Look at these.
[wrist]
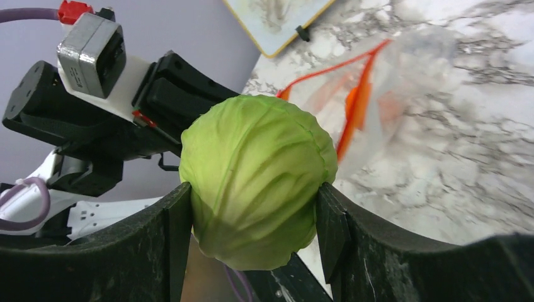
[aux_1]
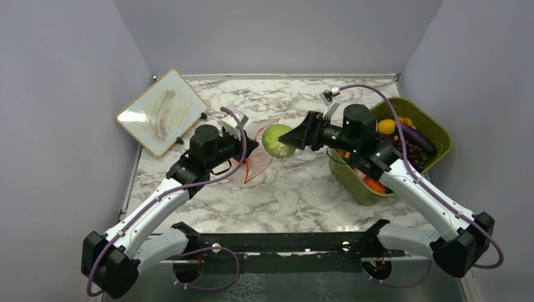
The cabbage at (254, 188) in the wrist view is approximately 3 inches in width.
